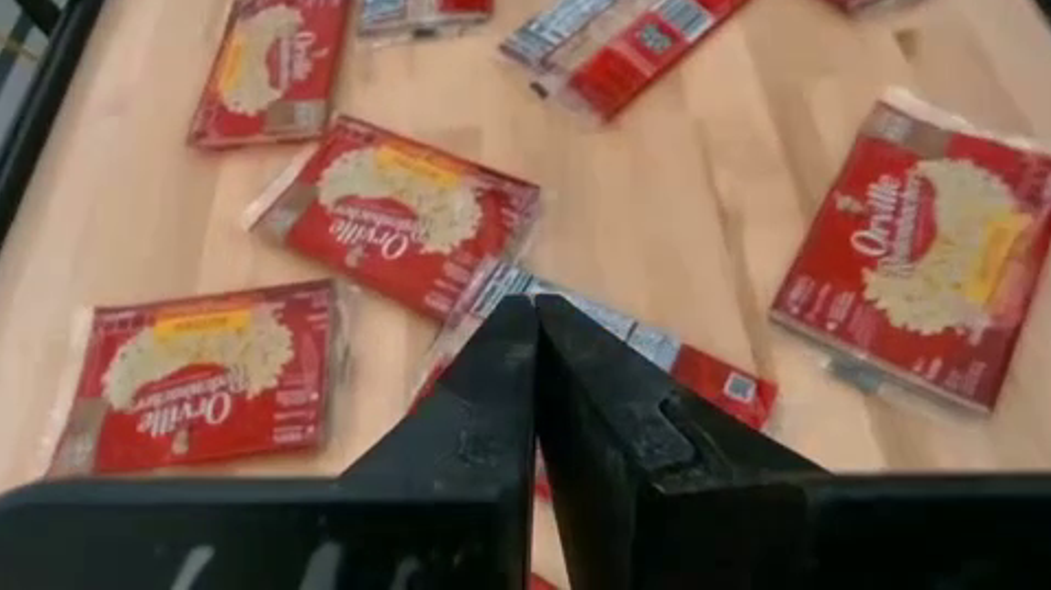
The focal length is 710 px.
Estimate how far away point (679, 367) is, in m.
0.368
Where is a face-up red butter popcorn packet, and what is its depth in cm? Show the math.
Position in the image: (209, 369)
Edges: (75, 395), (338, 362)
Size in the image = √((338 - 75)² + (395 - 362)²) = 265 px
Physical size ≈ 15.8 cm
Distance from the camera = focal length × physical size / size in the image = 710 × 15.8 / 265 = 42.3 cm
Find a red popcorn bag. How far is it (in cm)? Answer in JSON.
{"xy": [911, 281], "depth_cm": 36.5}
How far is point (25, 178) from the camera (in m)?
0.538
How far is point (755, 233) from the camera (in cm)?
41.0
